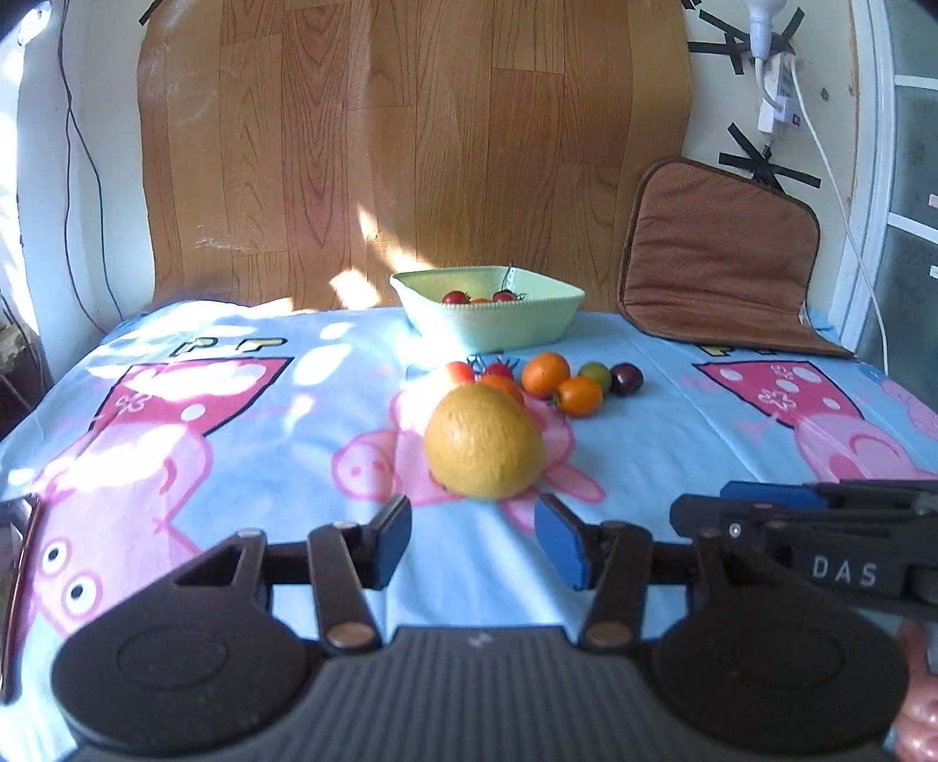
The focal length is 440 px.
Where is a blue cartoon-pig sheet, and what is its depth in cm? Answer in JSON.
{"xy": [210, 419], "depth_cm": 29.1}
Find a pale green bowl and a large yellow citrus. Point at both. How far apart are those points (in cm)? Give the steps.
Pale green bowl: at (490, 326), depth ~ 39.2 cm
Large yellow citrus: at (483, 445), depth ~ 20.9 cm
Gap in the image plane ~ 9.0 cm
Depth gap = 39.2 - 20.9 = 18.3 cm
Distance = sqrt(gap in the image plane**2 + depth gap**2) = sqrt(9.0**2 + 18.3**2) = 20.4 cm
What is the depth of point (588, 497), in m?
0.24
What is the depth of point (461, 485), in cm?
21.9
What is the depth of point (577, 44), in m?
0.40
